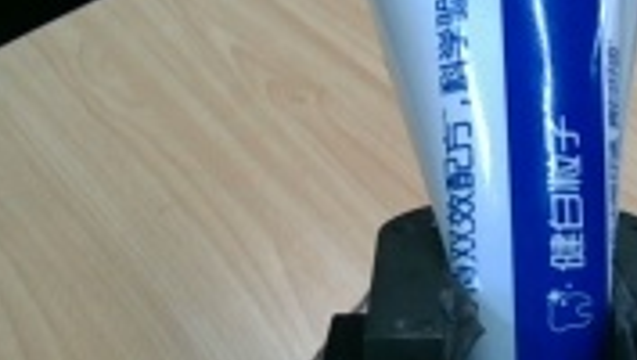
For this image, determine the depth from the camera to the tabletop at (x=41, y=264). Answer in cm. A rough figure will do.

Its depth is about 38cm.

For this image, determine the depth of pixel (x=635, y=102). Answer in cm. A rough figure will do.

Its depth is about 37cm.

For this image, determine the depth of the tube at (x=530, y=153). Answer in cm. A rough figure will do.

Its depth is about 8cm.

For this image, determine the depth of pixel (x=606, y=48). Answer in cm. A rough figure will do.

Its depth is about 8cm.

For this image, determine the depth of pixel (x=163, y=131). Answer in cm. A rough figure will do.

Its depth is about 42cm.

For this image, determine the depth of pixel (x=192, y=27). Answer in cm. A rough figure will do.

Its depth is about 48cm.

